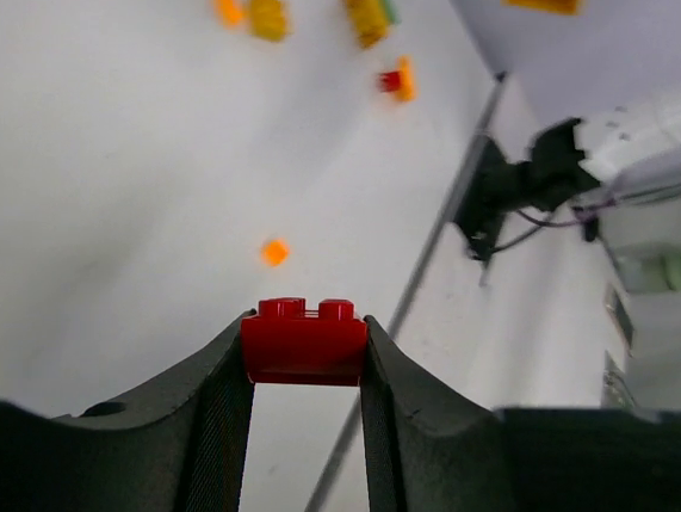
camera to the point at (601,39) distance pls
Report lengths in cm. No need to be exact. Depth: 72 centimeters.
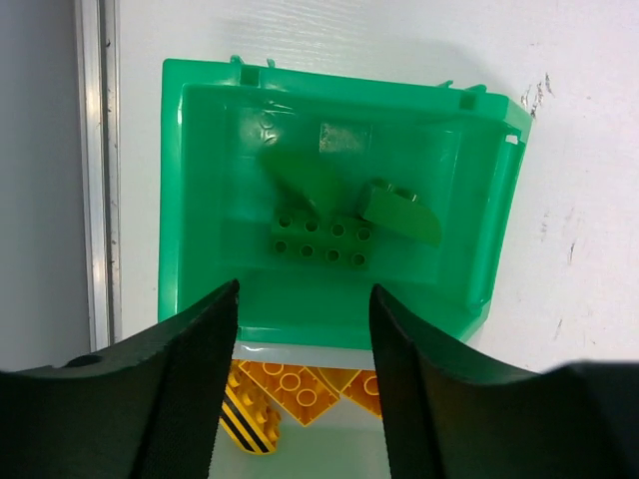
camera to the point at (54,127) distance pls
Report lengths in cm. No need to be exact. Depth: 23 centimeters.
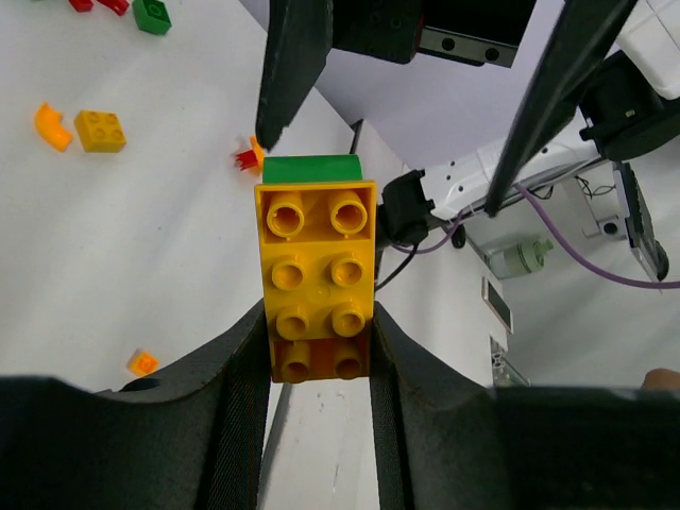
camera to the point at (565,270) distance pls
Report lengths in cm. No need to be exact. Depth: 116 centimeters.
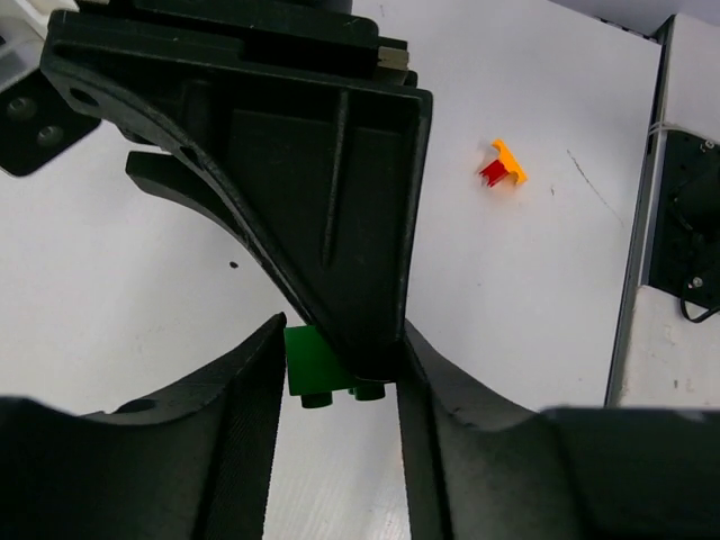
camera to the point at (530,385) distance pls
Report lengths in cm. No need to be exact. Depth: 38 centimeters.
